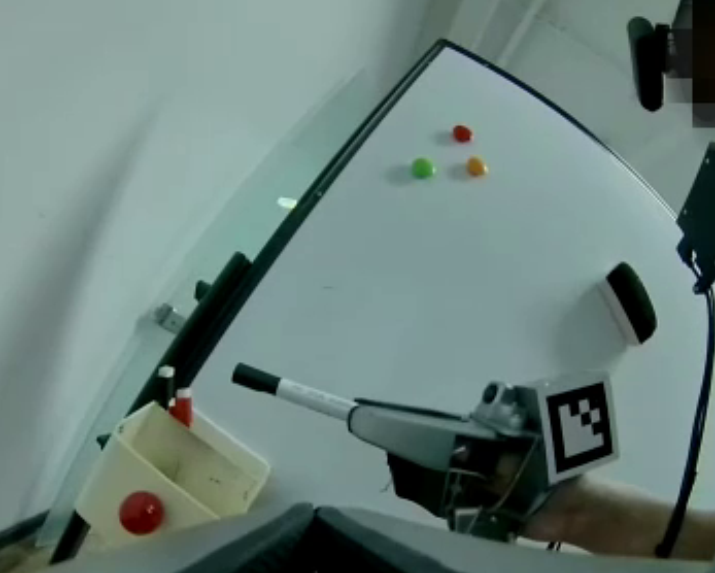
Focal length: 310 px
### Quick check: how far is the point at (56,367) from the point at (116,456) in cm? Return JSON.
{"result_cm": 59.7}

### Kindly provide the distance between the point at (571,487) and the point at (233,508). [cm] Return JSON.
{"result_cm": 25.2}

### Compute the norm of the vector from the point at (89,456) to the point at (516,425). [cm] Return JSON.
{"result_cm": 101.3}

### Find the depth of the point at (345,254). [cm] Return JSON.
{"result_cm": 34.1}

